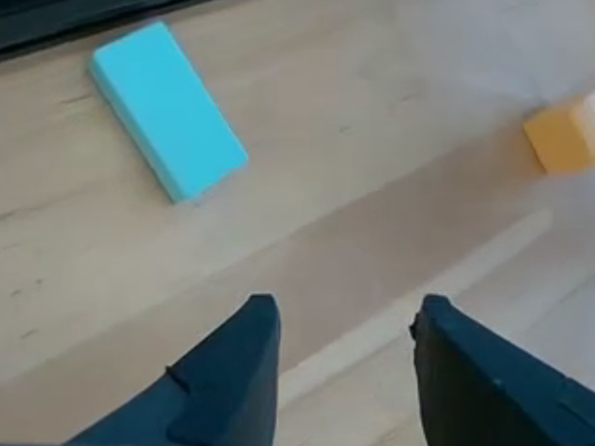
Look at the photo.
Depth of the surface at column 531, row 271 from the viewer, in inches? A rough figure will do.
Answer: Estimated at 12 in.
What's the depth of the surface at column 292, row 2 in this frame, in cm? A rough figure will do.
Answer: 27 cm.
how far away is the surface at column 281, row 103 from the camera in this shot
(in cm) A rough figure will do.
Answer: Estimated at 26 cm.
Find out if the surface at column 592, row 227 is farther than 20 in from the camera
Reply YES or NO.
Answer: NO
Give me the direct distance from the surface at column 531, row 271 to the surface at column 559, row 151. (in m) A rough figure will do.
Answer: It's about 0.07 m.
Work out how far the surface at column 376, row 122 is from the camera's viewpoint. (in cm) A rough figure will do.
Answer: Estimated at 28 cm.
